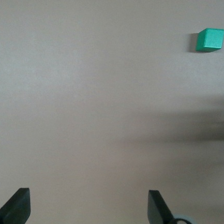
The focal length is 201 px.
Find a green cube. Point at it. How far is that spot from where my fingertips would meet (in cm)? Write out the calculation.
Where the fingertips would meet: at (89, 202), depth ≈ 16.4 cm
Green cube: at (210, 39), depth ≈ 53.4 cm
Forward = object depth - fingertip depth = 53.4 - 16.4 = 37.0 cm
Right of the fingertips ≈ 30.1 cm
Down from the fingertips ≈ -29.5 cm
Total distance = sqrt(forward^2 + right^2 + down^2) = sqrt(37.0^2 + 30.1^2 + (-29.5)^2) = 56.1 cm
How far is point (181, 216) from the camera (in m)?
0.677
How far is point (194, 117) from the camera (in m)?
0.618
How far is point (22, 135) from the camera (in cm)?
63.6
